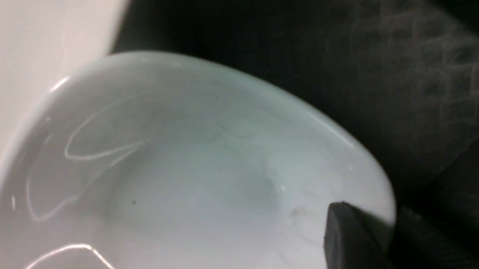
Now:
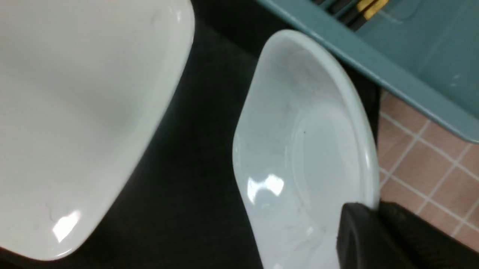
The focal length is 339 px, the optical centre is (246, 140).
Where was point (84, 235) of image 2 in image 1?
out of view
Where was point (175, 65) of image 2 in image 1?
out of view
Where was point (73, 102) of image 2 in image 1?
out of view
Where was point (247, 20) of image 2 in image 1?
out of view
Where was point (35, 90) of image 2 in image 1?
out of view
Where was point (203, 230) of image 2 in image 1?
out of view
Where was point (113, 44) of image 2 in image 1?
out of view
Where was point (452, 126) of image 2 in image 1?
out of view
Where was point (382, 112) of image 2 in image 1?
out of view
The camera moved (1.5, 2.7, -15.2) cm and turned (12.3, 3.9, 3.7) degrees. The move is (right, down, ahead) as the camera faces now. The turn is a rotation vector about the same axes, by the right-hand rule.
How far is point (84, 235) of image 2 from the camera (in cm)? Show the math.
Same point in image 1: out of view, so can't triangulate
Depth by eye ≈ 25.6 cm
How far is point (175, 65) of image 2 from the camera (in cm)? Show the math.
Same point in image 1: out of view, so can't triangulate
Depth by eye ≈ 23.9 cm
